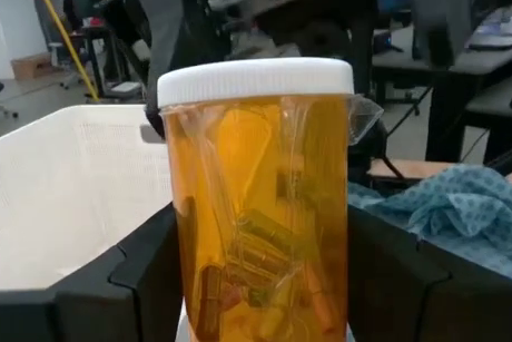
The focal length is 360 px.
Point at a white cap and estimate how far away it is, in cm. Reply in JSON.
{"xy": [277, 76], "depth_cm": 7.5}
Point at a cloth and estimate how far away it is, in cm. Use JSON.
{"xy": [465, 209], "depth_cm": 44.4}
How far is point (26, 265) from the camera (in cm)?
43.7
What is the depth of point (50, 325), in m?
0.035
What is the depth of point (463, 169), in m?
0.486
